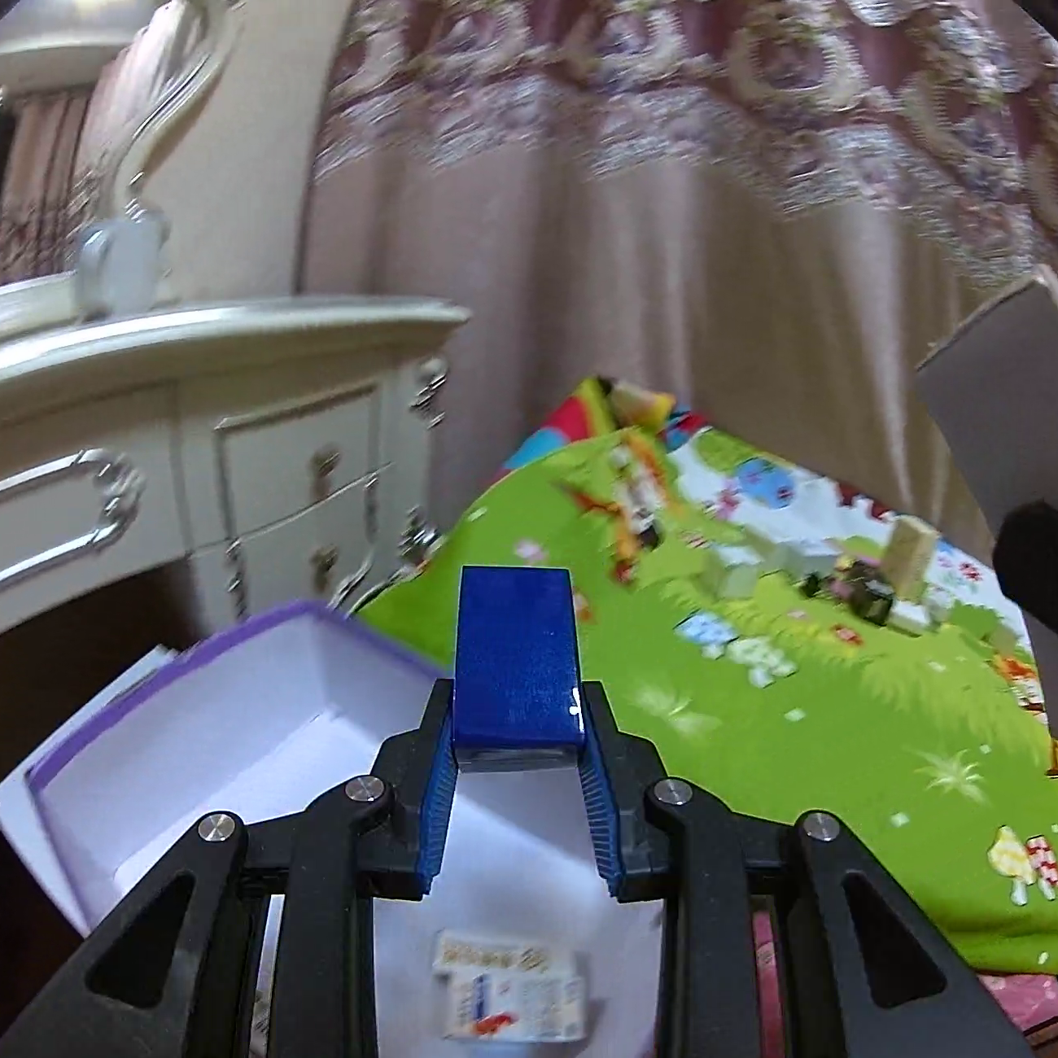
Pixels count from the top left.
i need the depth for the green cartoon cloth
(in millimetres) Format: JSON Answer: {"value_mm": 317}
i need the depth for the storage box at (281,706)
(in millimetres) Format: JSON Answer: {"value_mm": 337}
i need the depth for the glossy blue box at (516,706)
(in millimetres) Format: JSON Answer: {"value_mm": 106}
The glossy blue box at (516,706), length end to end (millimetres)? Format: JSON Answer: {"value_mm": 50}
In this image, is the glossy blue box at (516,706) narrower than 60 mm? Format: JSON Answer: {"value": true}
